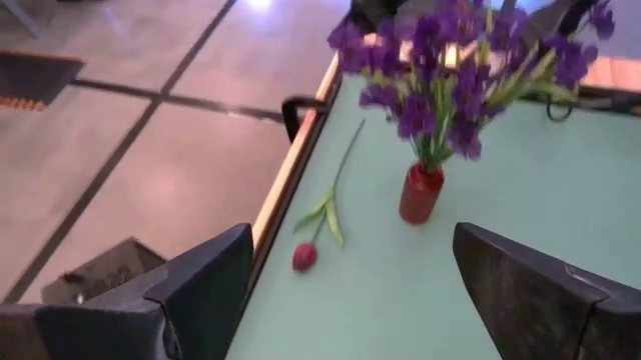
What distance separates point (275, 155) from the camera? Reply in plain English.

The distance between the lens and point (275, 155) is 169.1 centimetres.

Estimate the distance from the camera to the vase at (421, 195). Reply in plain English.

From the viewpoint of this photo, the vase at (421, 195) is 45.0 centimetres away.

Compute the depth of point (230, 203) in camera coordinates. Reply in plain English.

The estimated depth of point (230, 203) from the camera is 156.0 centimetres.

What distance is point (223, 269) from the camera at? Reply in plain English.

The distance between the lens and point (223, 269) is 8.2 centimetres.

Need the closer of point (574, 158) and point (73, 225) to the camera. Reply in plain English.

Comparing how far point (574, 158) and point (73, 225) are from the camera, the nearer is point (574, 158).

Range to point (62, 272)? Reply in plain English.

Relative to the camera, point (62, 272) sits at a depth of 144.3 centimetres.

